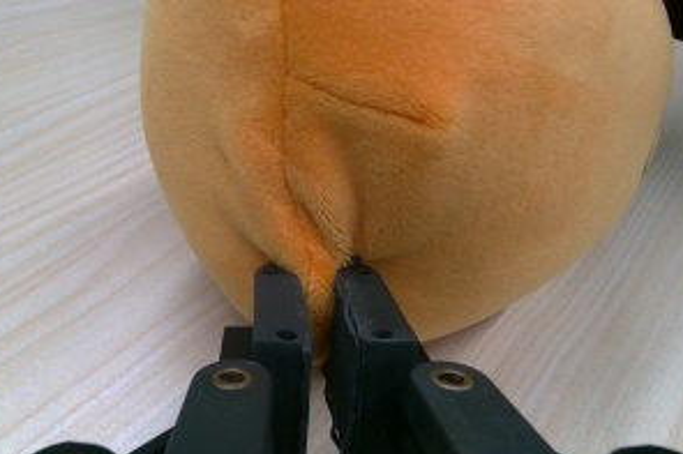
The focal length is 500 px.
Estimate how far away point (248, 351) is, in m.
0.088
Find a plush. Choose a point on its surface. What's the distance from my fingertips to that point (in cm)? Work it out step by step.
Where the fingertips would meet: pixel (312, 309), depth ≈ 11.4 cm
Plush: pixel (407, 134), depth ≈ 9.4 cm
Forward = object depth - fingertip depth = 9.4 - 11.4 = -2.0 cm
Right of the fingertips ≈ 1.6 cm
Down from the fingertips ≈ -3.4 cm
Total distance = √(forward² + right² + down²) = √((-2.0)² + 1.6² + (-3.4)²) = 4.3 cm
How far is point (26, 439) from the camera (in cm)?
12.4
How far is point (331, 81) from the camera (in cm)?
9.3
